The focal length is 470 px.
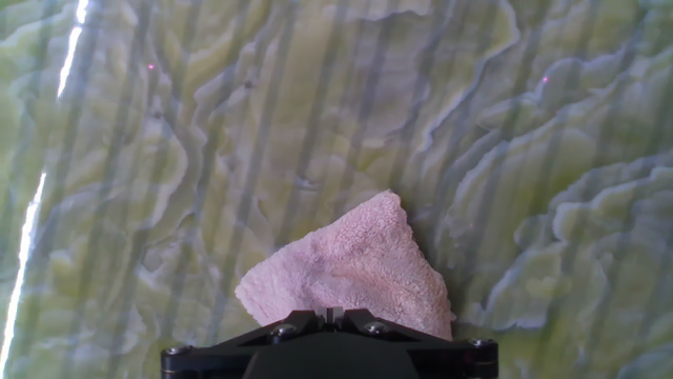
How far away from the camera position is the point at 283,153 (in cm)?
40.5

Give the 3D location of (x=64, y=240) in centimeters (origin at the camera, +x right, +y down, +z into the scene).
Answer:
(-23.9, 4.8, 41.6)

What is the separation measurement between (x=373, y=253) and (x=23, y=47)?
1.120ft

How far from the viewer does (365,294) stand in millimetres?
353

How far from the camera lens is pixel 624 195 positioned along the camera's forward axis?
0.400m

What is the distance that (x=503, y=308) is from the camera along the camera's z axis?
0.410m

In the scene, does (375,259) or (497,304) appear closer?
(375,259)

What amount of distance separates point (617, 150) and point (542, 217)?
3.26 inches

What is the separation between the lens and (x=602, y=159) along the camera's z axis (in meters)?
0.398

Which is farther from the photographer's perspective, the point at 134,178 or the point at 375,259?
the point at 134,178

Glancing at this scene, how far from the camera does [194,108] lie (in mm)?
404

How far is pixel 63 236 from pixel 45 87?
128mm

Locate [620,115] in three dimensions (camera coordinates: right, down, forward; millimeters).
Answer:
(233, -58, 395)

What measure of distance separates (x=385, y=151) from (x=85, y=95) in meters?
0.259

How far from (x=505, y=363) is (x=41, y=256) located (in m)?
0.415

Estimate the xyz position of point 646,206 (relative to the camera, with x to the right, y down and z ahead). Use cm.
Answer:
(25.7, 1.8, 40.0)

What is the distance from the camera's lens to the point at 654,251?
0.403 metres

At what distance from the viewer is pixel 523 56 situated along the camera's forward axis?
0.394m

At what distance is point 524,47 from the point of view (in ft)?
1.290

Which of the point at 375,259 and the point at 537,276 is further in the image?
the point at 537,276

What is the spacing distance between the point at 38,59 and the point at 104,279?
0.642 ft
